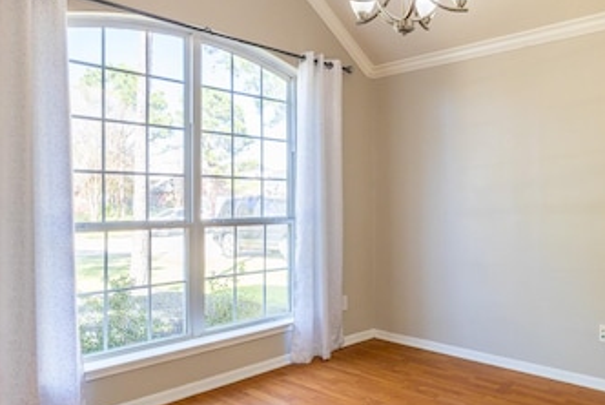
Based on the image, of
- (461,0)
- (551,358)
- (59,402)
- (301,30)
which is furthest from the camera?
(301,30)

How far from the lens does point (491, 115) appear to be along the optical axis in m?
3.78

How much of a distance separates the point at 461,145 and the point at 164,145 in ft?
7.65

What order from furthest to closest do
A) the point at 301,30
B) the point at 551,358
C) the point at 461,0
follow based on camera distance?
the point at 301,30 → the point at 551,358 → the point at 461,0

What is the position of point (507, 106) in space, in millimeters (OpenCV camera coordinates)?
(1635, -754, 3679)

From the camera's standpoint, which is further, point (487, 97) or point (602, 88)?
point (487, 97)

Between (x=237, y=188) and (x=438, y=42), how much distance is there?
205 centimetres

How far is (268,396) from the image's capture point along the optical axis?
10.9 feet

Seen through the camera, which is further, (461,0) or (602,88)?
(602,88)

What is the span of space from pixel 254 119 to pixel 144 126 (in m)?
0.87

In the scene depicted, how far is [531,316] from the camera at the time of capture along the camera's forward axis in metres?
3.53

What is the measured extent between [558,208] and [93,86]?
3216 mm

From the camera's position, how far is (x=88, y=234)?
307 cm

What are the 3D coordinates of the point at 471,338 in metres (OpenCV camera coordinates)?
(1.43, 1.14, 3.92)

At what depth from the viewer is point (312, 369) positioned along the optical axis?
3829mm

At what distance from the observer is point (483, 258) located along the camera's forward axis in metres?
3.84

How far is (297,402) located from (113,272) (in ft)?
4.68

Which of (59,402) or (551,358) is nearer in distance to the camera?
(59,402)

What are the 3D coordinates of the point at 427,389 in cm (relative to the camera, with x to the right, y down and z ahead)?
(89, 131, 332)

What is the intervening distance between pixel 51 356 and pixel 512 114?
3.44 m

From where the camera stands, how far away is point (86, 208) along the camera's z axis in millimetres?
3072

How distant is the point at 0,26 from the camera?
2638mm

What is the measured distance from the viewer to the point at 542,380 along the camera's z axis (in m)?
3.39
